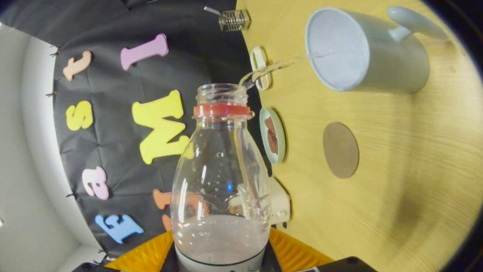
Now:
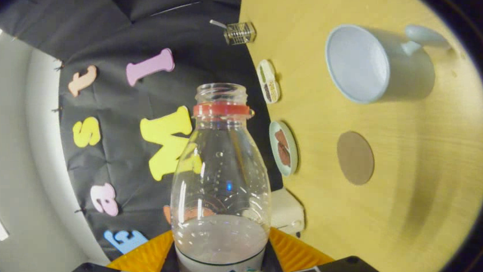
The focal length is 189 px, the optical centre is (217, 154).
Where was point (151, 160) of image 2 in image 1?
[142, 143]
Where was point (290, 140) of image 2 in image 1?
[278, 127]
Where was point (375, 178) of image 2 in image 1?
[359, 173]
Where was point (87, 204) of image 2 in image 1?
[79, 188]
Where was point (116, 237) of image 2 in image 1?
[106, 221]
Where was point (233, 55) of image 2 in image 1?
[227, 42]
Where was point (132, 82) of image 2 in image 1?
[125, 66]
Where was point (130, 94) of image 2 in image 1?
[123, 78]
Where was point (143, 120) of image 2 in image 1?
[135, 104]
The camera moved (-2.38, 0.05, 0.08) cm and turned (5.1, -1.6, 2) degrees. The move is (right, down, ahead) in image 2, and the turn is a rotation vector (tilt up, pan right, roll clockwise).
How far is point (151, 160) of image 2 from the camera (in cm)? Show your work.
Same point in image 1: (142, 143)
Lens distortion: small
Corrected for the turn = (142, 143) rotated by (-5.1, 1.6, -2) degrees = (148, 162)
Shift in x = 148 - 151 = -3 px, too small to triangulate
Estimated depth ≈ 91.8 cm
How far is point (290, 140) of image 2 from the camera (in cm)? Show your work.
Same point in image 1: (278, 127)
Lens distortion: too large to triangulate
Estimated depth ≈ 52.4 cm
